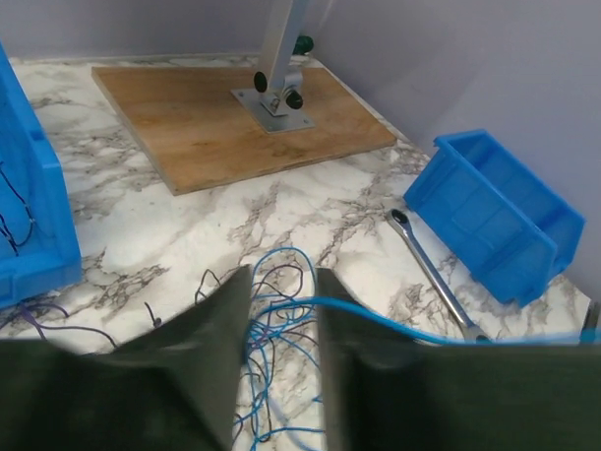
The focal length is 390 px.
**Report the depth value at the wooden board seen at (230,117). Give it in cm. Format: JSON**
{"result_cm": 53.2}

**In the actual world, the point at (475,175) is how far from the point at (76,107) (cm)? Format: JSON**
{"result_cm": 49.5}

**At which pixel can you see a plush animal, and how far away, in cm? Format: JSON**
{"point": null, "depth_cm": null}

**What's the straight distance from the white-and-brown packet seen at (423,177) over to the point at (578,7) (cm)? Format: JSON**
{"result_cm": null}

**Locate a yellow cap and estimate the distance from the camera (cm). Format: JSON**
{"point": null, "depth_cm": null}

